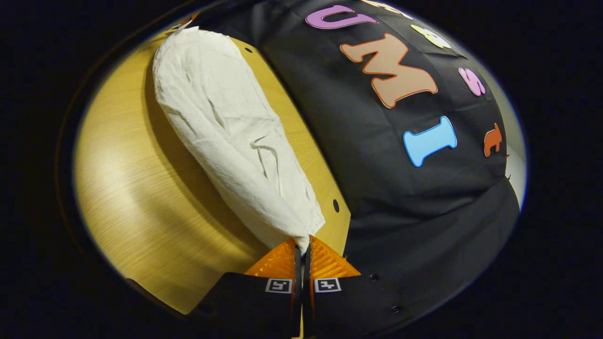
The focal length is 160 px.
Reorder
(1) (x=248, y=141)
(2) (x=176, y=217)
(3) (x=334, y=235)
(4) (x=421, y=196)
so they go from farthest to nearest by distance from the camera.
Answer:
(4) (x=421, y=196) → (3) (x=334, y=235) → (1) (x=248, y=141) → (2) (x=176, y=217)

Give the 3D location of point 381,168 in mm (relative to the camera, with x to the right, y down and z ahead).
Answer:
(333, -24, 577)

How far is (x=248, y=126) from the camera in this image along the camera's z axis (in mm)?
280

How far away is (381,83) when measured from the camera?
43.5cm

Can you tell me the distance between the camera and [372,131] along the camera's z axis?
1.764ft

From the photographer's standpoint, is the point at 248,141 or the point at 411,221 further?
the point at 411,221

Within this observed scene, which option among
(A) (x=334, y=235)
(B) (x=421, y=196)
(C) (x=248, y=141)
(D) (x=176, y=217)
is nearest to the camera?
(D) (x=176, y=217)

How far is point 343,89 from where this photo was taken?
51.0cm

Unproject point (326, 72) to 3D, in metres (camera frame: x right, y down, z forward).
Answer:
(0.098, -0.475, 0.489)

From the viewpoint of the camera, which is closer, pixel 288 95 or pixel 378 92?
pixel 378 92

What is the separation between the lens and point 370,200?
658mm

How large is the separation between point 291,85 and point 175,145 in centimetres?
62.0

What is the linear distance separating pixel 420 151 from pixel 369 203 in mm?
366

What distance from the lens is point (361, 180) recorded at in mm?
630

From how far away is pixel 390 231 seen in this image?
0.673m

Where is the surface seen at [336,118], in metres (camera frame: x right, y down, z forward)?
(0.138, -0.252, 0.563)

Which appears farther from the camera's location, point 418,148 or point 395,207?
point 395,207

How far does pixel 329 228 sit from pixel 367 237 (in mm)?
439

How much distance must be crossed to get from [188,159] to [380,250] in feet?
2.843

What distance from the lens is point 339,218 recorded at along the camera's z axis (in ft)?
1.833

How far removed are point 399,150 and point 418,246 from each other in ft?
1.904

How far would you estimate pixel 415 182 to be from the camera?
0.546 meters

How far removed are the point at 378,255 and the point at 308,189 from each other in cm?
60.8
